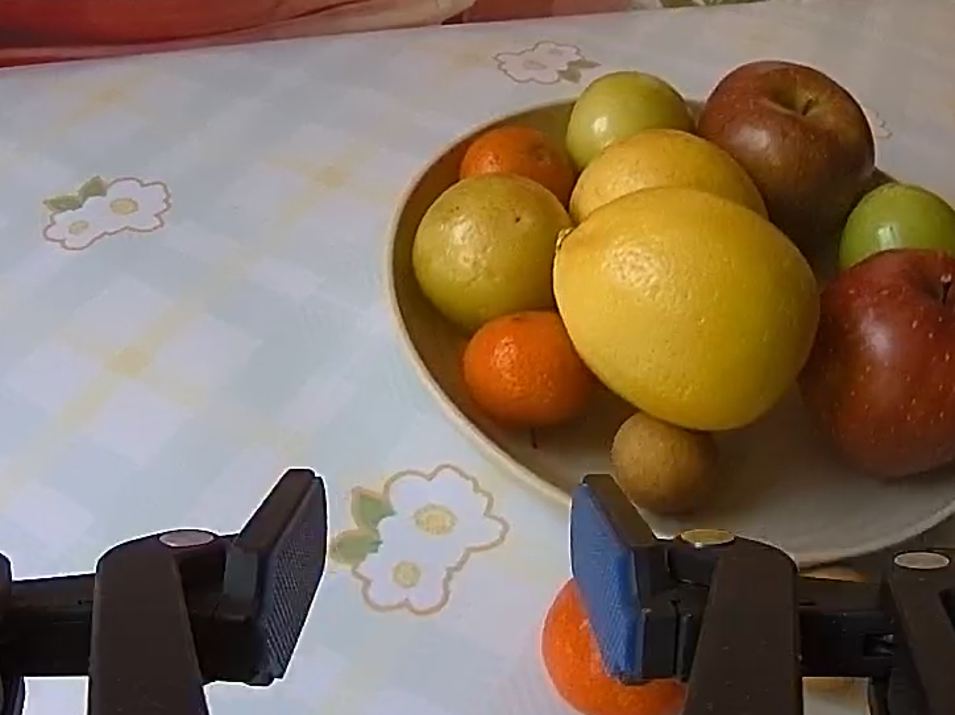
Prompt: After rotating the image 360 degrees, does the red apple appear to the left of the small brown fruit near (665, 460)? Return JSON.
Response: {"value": "no"}

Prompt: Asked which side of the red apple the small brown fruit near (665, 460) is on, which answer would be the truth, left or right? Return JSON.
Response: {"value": "left"}

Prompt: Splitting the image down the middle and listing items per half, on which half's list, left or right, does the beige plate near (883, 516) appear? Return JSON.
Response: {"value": "right"}

